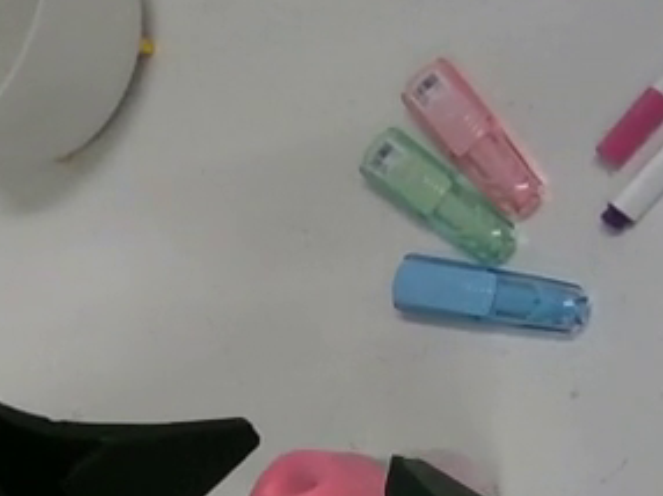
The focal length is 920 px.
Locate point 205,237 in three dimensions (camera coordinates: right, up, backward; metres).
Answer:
(-0.070, 0.006, -0.509)

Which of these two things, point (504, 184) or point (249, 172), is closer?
point (504, 184)

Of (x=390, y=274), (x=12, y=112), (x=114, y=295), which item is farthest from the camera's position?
(x=114, y=295)

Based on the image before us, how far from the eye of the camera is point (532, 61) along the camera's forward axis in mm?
430

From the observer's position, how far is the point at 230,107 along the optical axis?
517 millimetres

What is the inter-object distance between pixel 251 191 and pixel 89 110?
0.114m

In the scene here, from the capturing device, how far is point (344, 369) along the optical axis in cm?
44.6

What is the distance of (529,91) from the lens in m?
0.427

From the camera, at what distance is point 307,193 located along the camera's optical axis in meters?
0.478

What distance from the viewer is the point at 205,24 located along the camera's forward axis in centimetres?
54.1

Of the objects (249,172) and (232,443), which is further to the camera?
(249,172)

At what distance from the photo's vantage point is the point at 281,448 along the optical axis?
17.88 inches

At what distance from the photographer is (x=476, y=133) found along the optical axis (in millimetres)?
423

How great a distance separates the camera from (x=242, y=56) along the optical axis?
52.0 centimetres

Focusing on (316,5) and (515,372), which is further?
(316,5)

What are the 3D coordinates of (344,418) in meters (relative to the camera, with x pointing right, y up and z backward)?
(0.006, -0.082, -0.440)

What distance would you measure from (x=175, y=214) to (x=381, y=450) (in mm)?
187

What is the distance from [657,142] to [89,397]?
33.1 cm

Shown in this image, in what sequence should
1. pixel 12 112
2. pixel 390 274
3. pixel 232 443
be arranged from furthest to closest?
pixel 12 112
pixel 390 274
pixel 232 443

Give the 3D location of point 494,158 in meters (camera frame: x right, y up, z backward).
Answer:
(0.068, 0.037, -0.418)

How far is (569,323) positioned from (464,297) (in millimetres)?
44

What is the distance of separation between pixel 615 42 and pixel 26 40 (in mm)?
281

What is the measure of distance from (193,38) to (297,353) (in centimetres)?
20.2
